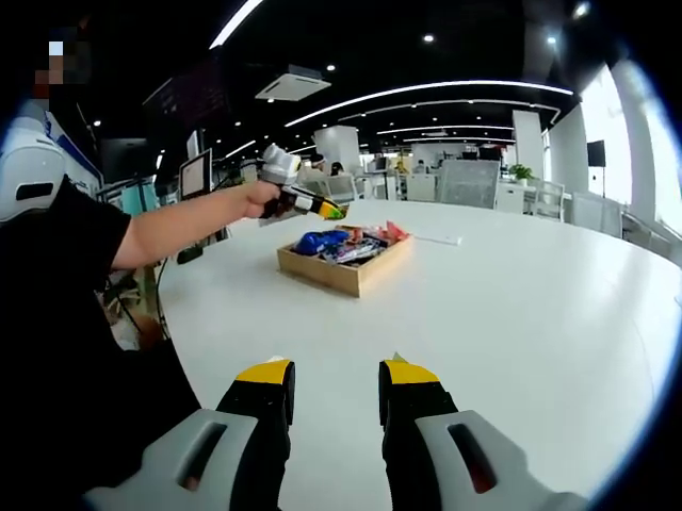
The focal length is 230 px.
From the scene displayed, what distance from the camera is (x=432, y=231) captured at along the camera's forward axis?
0.600 metres

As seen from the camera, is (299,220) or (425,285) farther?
(299,220)

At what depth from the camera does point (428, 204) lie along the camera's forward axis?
40.15 inches

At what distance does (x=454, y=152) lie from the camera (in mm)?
4667

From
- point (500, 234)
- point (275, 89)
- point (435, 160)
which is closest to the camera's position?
point (500, 234)

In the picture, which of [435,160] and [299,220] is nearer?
[299,220]

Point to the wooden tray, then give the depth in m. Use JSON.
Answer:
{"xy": [343, 272], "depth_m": 0.334}

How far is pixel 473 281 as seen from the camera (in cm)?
32.6

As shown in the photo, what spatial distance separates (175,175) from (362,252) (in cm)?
602.2

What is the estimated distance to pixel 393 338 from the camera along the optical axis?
0.242 m

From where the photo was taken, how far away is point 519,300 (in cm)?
25.2

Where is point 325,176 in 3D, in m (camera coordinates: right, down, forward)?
(-0.182, -1.277, 3.263)

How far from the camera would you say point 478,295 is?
0.287 metres

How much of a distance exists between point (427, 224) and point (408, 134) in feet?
18.327

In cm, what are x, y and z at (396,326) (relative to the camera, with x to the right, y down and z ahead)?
(7.3, 8.2, 26.0)

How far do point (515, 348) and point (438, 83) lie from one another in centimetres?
415.6

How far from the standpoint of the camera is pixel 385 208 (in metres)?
1.001

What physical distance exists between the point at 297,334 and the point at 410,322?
142 mm
